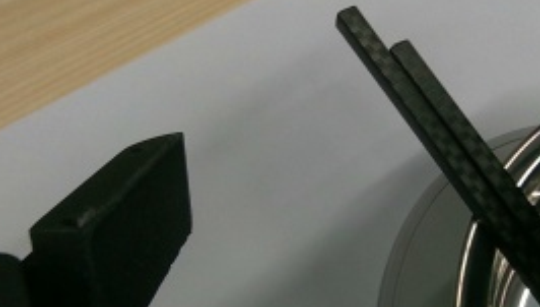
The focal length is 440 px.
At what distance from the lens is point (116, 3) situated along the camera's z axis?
0.705ft

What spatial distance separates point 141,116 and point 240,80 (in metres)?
0.039

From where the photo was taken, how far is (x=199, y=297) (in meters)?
0.147

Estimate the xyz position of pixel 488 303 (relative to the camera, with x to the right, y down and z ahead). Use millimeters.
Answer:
(48, 33, 94)

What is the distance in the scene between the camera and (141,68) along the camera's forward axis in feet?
0.585

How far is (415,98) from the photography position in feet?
0.346

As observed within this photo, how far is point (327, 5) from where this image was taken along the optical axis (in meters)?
0.185

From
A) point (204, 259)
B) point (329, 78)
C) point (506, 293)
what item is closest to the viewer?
point (506, 293)

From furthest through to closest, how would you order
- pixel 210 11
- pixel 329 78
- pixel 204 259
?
pixel 210 11 > pixel 329 78 > pixel 204 259

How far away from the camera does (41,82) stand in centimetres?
20.3

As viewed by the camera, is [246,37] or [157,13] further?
[157,13]

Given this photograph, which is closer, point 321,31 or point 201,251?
point 201,251

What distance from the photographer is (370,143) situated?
0.162 meters

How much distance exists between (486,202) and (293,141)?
0.081 meters

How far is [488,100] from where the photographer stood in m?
0.165

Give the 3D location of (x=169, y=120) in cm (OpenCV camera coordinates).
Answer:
(-3.6, -1.2, 17.0)

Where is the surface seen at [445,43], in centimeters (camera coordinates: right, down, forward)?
(7.4, -4.6, 17.5)

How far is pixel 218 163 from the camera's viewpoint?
0.534 ft

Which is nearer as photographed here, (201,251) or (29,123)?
(201,251)

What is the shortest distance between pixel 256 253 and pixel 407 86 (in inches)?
3.03

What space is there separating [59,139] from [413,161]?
12.8 centimetres

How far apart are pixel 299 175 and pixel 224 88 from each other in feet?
0.150

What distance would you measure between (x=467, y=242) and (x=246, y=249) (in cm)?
7.7
